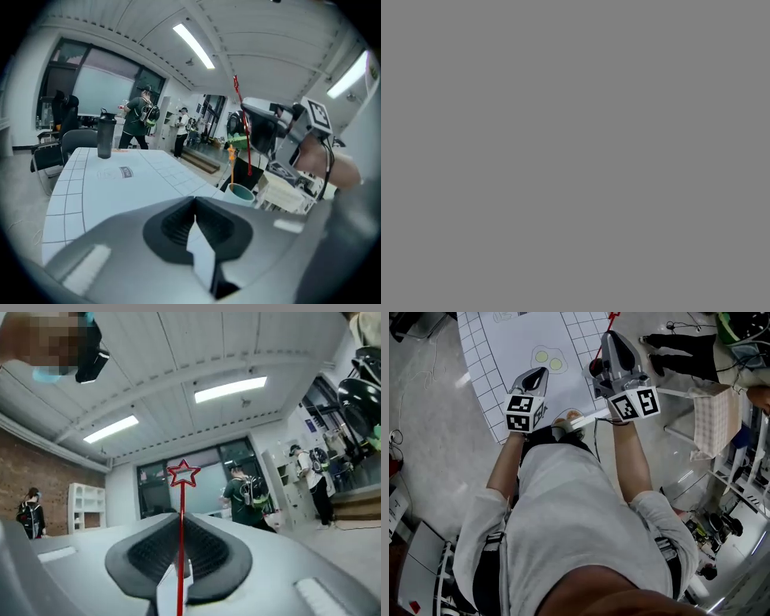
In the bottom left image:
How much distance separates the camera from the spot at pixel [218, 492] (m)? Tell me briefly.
The depth of the spot at pixel [218, 492] is 3.079 m.

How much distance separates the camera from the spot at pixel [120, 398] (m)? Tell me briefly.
The depth of the spot at pixel [120, 398] is 1.486 m.

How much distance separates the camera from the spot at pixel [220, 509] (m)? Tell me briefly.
The depth of the spot at pixel [220, 509] is 2.956 m.

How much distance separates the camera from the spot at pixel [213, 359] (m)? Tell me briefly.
The depth of the spot at pixel [213, 359] is 1.356 m.

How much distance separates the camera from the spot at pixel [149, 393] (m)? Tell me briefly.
The depth of the spot at pixel [149, 393] is 1.488 m.

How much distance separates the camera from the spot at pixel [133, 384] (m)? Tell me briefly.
The depth of the spot at pixel [133, 384] is 1.449 m.

